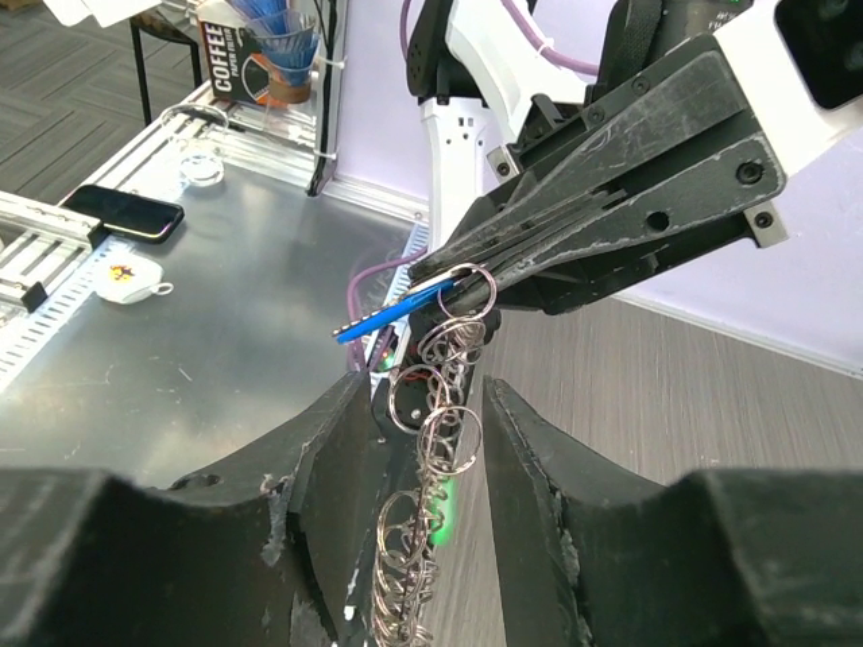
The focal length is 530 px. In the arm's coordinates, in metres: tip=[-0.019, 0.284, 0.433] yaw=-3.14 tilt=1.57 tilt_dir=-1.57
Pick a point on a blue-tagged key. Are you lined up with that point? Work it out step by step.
Blue-tagged key: pixel (421, 295)
Spot straight below the gripper: (332, 641)
Offset right in the image ≈ -0.003 m
Offset up in the image ≈ 0.025 m
Image right, in the arm's axes = (cos(yaw), sin(yaw)) = (cos(-3.14), sin(-3.14)) = (-1.000, -0.002)
Image up, in the arm's axes = (-sin(yaw), cos(yaw)) = (0.002, -1.000)
Move = offset right · image right + offset up · image up = -0.003 · (-1.000, -0.002) + 0.025 · (0.002, -1.000) = (0.003, -0.025) m
Goal = tip + move = (-0.019, 0.284) + (0.003, -0.025) = (-0.016, 0.259) m
Length of the move = √(0.003² + (-0.025)²) = 0.025 m
Lined up (within 0.02 m)? 0.025 ≥ 0.02, so no
